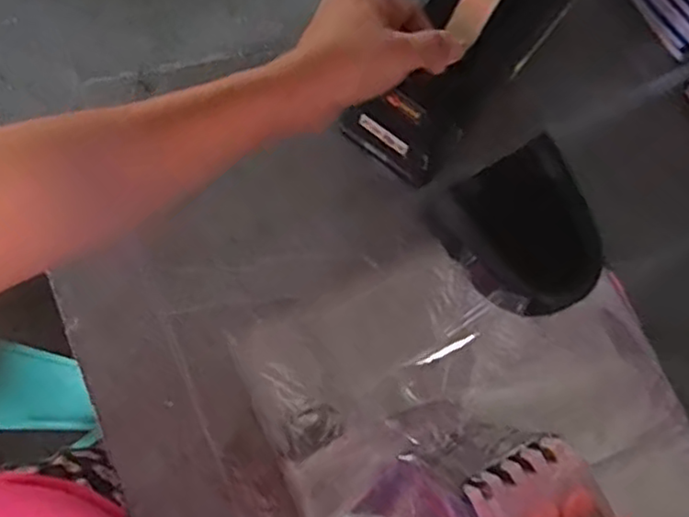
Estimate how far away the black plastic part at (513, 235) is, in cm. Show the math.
Opposite edges: (482, 168), (562, 310)
Physical span ≈ 10.9 cm
Span in the image = √((562 - 482)² + (310 - 168)²) = 163 px
Focal length ≈ 660 px
Distance = focal length × physical span / span in the image = 660 × 10.9 / 163 = 44.1 cm
